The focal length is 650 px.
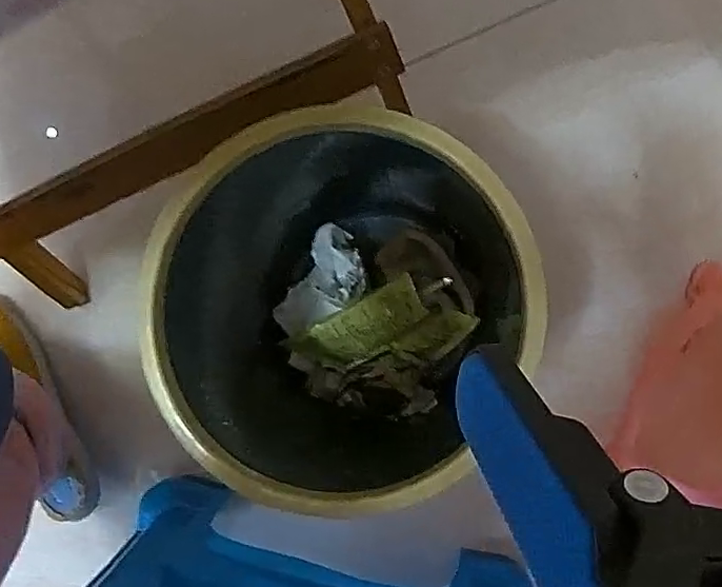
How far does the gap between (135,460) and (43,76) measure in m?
0.516

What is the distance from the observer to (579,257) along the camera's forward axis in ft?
2.128

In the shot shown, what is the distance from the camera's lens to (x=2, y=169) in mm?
760

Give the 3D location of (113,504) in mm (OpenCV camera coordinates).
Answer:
(-280, 261, 702)

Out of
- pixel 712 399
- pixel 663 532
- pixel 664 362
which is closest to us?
pixel 663 532

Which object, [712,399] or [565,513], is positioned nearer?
[565,513]

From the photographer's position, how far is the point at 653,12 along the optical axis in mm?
631

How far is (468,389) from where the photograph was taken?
0.401 feet

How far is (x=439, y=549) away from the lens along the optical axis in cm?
63.7

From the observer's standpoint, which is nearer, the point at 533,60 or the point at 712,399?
the point at 712,399

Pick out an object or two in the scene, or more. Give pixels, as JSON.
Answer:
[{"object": "blue stool", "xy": [280, 581]}, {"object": "trash bin", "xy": [517, 223]}]

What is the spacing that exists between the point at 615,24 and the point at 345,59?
347 mm

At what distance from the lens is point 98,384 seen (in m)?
0.704

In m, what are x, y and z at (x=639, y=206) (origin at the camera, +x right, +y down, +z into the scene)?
(0.300, -0.080, 0.641)

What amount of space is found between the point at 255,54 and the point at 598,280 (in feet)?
1.546

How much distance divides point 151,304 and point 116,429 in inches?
13.15

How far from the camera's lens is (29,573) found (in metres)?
0.713

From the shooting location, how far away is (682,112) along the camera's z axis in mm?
632
